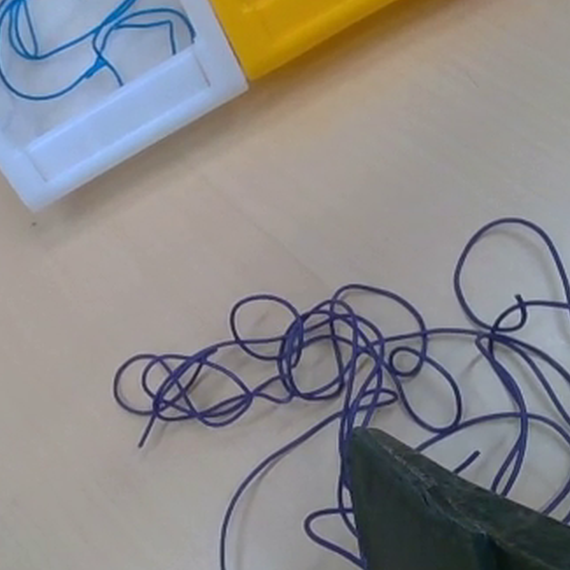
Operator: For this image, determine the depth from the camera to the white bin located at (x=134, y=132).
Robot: 12.7 inches
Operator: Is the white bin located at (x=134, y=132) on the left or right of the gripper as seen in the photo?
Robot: Left
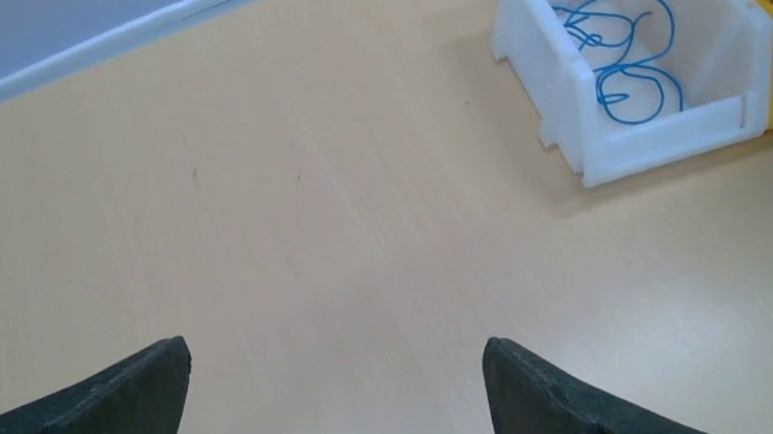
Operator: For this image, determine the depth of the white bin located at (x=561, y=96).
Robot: 14.1 inches
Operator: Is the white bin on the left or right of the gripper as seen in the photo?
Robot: Right
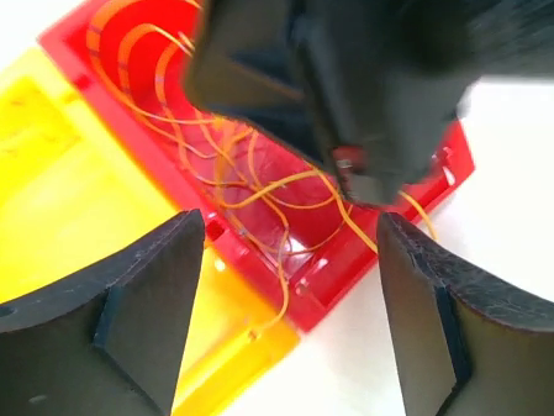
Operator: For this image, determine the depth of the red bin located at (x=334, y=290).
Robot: 8.9 inches
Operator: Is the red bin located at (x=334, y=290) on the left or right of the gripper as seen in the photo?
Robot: Right
